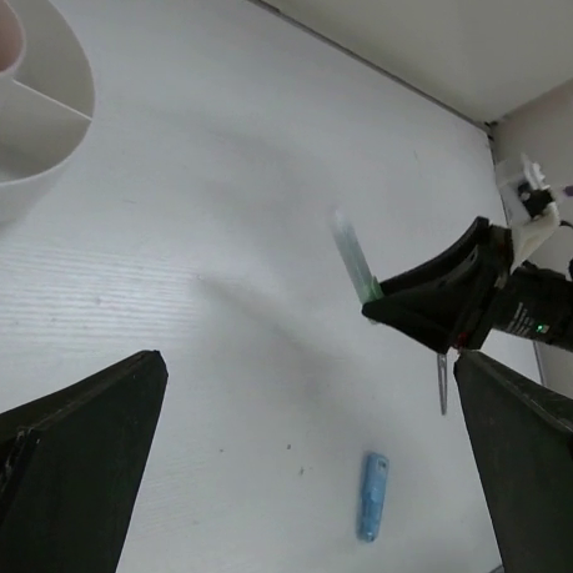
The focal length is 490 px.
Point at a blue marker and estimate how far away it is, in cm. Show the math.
Pixel: (377, 465)
Edge pixels: (366, 541), (378, 454)
Apparent size = sqrt((378 - 366)^2 + (541 - 454)^2) = 88 px
Real size: about 8.4 cm
Depth = focal length * real size / apparent size = 490 * 8.4 / 88 = 46.8 cm
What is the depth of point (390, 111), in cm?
70.4
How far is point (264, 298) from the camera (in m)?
0.47
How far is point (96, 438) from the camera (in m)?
0.11
